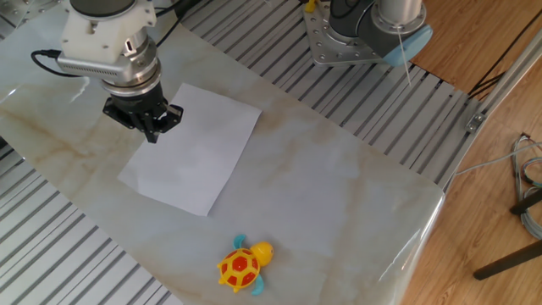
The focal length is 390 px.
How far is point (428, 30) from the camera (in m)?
0.848
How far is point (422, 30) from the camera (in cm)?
84.1
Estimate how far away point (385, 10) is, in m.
0.795
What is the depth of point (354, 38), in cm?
99.7
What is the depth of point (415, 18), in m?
0.802
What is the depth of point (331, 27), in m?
1.012
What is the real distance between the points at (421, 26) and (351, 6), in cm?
17.1
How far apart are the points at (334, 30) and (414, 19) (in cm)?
24.5
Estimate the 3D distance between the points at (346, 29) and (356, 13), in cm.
6.9
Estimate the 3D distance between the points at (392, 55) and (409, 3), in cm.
13.4
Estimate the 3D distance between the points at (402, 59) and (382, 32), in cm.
9.2
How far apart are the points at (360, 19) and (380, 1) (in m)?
0.116
